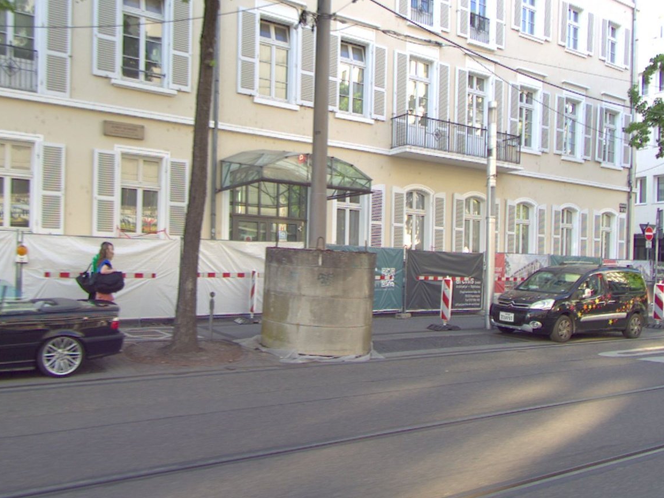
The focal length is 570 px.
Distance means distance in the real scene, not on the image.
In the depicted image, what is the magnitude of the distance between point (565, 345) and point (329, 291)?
210 inches

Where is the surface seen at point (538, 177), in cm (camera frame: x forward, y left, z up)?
(2238, -769, 255)

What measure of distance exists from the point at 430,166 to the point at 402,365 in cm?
1115

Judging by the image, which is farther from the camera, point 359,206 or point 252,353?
point 359,206

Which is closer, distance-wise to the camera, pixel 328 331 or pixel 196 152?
pixel 196 152

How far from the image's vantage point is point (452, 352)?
10.6m

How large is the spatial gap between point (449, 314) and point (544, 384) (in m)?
9.48

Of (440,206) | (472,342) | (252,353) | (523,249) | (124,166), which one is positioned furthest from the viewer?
(523,249)

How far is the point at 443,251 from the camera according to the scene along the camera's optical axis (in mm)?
18219

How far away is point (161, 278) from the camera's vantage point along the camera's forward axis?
1271 centimetres

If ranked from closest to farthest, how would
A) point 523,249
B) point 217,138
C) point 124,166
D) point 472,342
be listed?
point 472,342 < point 124,166 < point 217,138 < point 523,249

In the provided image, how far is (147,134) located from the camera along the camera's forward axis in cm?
1344

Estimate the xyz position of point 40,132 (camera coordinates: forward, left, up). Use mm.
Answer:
(11972, 6403, 2461)

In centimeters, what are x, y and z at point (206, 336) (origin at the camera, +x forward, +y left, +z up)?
(1068, 242, -162)

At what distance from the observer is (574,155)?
23.5 m

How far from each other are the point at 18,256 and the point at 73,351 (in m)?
4.27

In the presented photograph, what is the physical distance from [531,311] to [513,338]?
2.48 feet

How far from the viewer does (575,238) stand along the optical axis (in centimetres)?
2370

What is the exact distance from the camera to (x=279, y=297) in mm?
10331

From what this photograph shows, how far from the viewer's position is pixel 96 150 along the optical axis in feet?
41.5

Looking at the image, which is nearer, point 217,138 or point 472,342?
point 472,342

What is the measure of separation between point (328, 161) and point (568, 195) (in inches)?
529

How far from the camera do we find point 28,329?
23.5 feet
